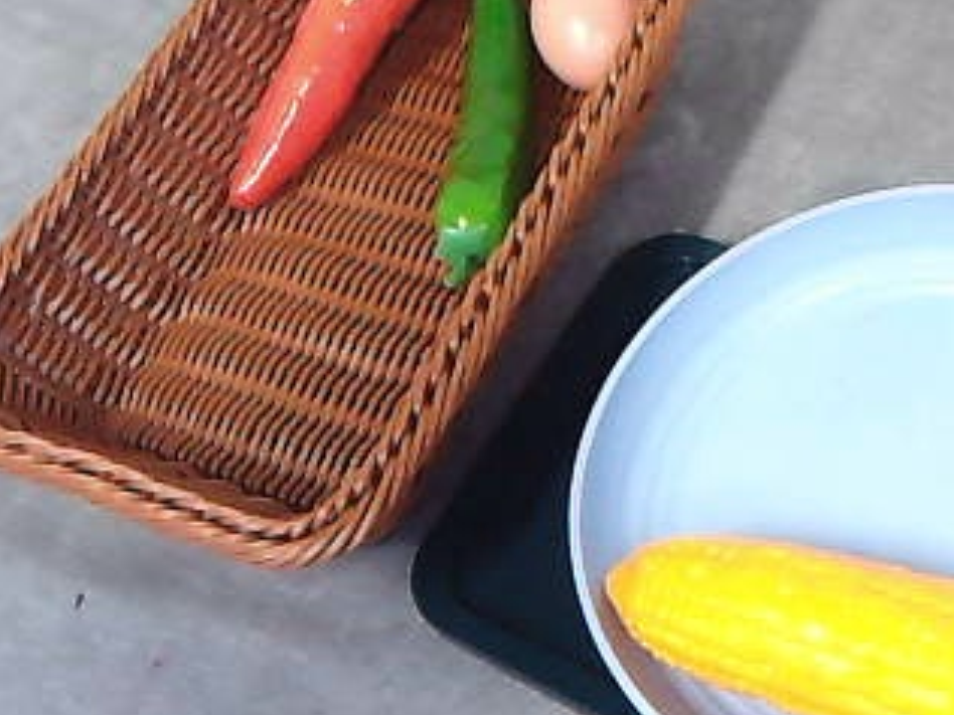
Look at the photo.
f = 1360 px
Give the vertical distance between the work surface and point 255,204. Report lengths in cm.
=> 1.9cm
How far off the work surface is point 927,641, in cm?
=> 4.9cm
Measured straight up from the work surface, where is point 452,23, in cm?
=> 1.7cm
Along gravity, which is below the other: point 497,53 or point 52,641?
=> point 52,641
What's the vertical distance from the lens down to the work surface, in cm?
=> 36.7cm
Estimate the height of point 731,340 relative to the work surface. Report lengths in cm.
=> 1.9cm
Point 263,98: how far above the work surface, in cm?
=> 2.9cm
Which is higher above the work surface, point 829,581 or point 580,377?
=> point 829,581
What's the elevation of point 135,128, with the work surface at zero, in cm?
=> 5.6cm
